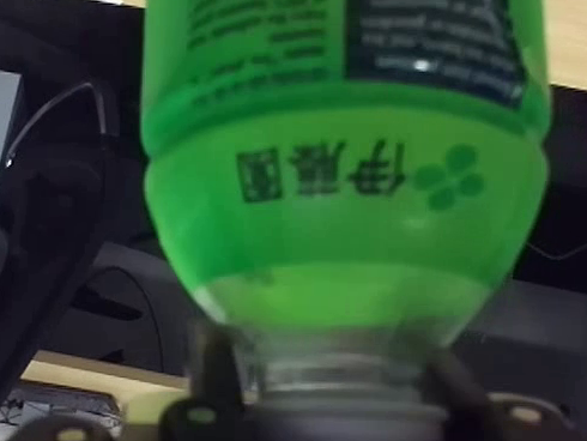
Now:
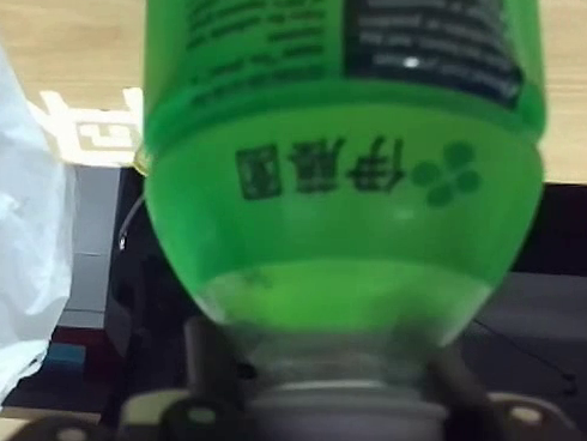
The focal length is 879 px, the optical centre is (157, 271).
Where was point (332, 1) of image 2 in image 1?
moved
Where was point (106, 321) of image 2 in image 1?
out of view
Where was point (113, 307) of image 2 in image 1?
out of view
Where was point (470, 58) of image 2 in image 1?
moved
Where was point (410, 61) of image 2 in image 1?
moved
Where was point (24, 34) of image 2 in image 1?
out of view
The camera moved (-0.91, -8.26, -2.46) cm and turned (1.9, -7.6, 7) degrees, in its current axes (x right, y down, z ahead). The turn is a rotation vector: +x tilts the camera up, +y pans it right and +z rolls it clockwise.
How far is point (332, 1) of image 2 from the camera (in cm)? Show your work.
Match in image 1: it moved, so can't triangulate
Depth ~ 14.3 cm
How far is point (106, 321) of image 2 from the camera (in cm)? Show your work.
Match in image 1: out of view, so can't triangulate
Depth ~ 224.2 cm
